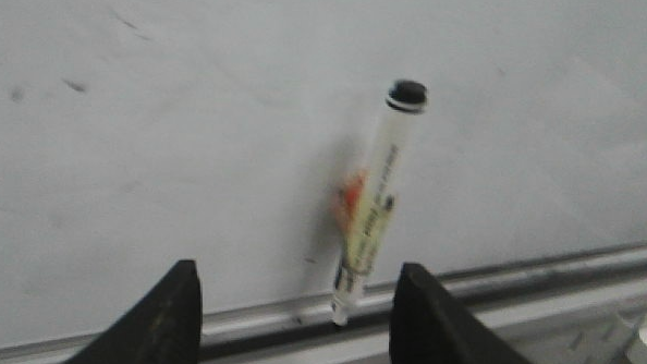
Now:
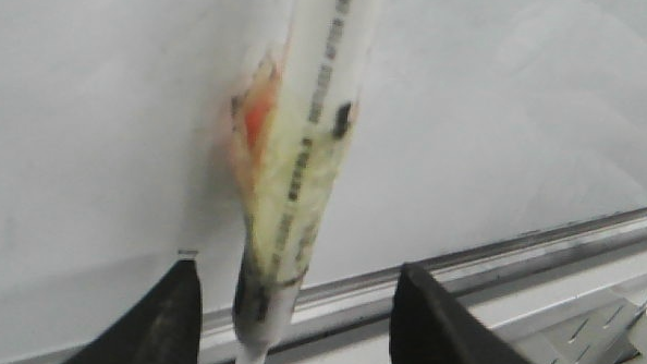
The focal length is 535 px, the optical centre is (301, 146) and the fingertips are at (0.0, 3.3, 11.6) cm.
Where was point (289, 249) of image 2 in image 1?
[364, 257]
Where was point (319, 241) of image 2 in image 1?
[378, 254]
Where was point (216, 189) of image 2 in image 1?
[328, 229]
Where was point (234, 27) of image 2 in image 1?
[342, 162]
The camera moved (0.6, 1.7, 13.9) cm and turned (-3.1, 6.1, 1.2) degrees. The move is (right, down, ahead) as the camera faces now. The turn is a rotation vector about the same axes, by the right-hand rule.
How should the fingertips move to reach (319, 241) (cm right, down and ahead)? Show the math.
In image 1: (378, 254)
Lens distortion: small, but the shift is too small to rely on once the turn is undone
Depth ~ 15.8 cm
Right of the camera = (x - centre x) * depth / focal length = (319 - 301) * 15.8 / 535 = 0.5 cm
Down from the camera = (y - centre y) * depth / focal length = (241 - 146) * 15.8 / 535 = 2.8 cm
From the fingertips = (right, down, depth) - fingertips = (0.5, 2.8, 15.8) - (0.0, 3.3, 11.6) = (0.5, -0.5, 4.2) cm
Would closing now pinch that exact spot? no
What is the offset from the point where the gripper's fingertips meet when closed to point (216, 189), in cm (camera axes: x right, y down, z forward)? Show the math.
In image 1: (328, 229)
Lens distortion: small
Corrected for the turn = (328, 229) rotated by (3.1, -6.1, -1.2) degrees = (272, 200)
Shift in x = 272 - 216 = 56 px
Pixels from centre = 272 - 301 = -29 px
Depth = (focal length * move right - pixels from centre * move ahead) / shift = (535 * 0.6 - (-29) * 13.9) / 56 = (321 - (-403.1)) / 56 = 724.1 / 56 = 12.9 cm
Right of the camera = (x - centre x) * depth / focal length = (216 - 301) * 12.9 / 535 = -2.0 cm
Down from the camera = (y - centre y) * depth / focal length = (189 - 146) * 12.9 / 535 = 1.0 cm
From the fingertips = (right, down, depth) - fingertips = (-2.0, 1.0, 12.9) - (0.0, 3.3, 11.6) = (-2.0, -2.3, 1.3) cm
Would closing now pinch that exact spot? no
